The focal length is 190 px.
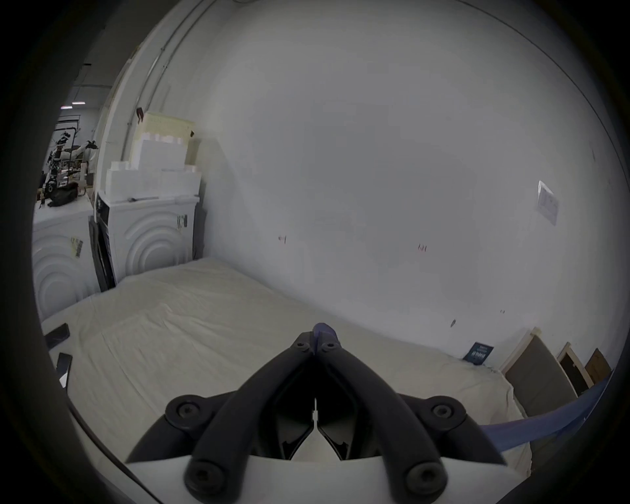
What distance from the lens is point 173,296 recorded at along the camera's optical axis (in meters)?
0.609

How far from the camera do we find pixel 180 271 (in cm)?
77.1

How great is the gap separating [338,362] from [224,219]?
1.170 m

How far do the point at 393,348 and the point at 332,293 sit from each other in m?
0.395

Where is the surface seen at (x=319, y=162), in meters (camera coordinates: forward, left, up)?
(0.795, -0.018, 0.416)

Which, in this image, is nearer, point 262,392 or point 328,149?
point 262,392

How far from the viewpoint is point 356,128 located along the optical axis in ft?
2.303

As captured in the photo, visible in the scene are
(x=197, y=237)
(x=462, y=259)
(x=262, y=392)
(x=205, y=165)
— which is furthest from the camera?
(x=197, y=237)

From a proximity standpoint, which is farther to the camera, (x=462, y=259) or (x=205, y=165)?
(x=205, y=165)

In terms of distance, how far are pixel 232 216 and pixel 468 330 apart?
1.462 metres

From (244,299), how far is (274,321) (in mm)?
179

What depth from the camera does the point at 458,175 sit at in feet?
1.953

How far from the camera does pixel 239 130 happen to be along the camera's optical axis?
901 mm

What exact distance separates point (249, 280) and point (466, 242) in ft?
3.480

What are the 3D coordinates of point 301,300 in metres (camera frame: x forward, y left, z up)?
(0.977, 0.078, -0.257)

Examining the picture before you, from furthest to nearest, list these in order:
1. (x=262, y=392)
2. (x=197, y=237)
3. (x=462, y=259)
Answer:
1. (x=197, y=237)
2. (x=462, y=259)
3. (x=262, y=392)

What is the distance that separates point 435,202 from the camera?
2.165ft

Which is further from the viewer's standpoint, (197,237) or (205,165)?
(197,237)

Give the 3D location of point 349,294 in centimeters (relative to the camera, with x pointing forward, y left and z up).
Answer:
(87.6, -16.3, -20.1)

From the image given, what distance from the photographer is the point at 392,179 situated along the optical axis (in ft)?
2.315

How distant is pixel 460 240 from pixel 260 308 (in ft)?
3.031

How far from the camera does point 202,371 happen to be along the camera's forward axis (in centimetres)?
39.5

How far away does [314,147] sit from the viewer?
78.7cm
